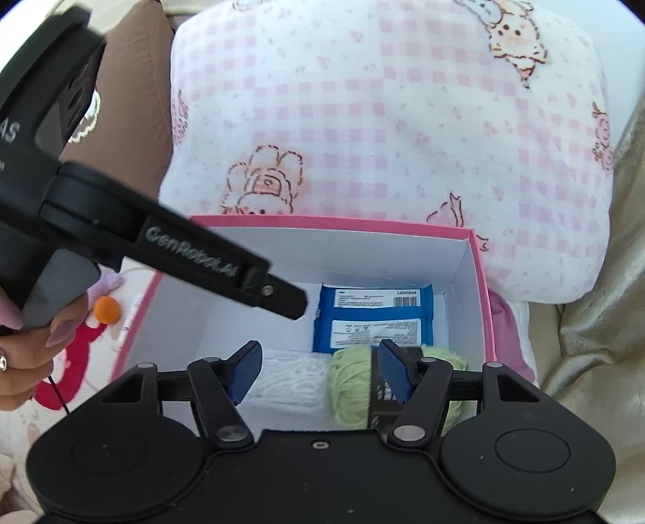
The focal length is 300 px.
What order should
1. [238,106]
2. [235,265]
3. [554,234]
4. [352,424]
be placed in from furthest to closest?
[238,106]
[554,234]
[352,424]
[235,265]

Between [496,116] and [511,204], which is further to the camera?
[511,204]

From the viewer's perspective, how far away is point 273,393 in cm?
26.2

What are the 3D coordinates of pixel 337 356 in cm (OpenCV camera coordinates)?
(1.6, 6.7, 25.4)

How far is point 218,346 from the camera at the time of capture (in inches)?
12.76

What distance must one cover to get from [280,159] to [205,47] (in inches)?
7.71

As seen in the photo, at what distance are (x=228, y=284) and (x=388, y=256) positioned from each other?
21.9cm

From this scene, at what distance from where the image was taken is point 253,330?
332mm

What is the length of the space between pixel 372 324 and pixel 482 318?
0.119 metres

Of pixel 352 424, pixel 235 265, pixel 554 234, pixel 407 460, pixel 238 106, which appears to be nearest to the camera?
pixel 407 460

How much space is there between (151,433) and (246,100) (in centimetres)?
34.5

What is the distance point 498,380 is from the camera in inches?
3.04

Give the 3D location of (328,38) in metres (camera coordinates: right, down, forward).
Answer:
(0.009, -0.260, 0.247)

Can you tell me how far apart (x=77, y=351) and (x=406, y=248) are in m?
0.473

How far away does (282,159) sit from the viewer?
310 mm

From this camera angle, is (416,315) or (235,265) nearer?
(235,265)

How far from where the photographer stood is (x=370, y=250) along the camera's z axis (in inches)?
11.46

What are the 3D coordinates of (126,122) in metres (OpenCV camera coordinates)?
(-0.303, -0.246, 0.352)

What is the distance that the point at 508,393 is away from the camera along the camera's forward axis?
72 millimetres

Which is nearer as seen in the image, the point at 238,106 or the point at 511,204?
the point at 511,204

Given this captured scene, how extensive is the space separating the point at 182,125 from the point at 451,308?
401mm

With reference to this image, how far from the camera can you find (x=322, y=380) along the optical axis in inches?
10.29

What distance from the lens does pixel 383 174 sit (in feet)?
0.964
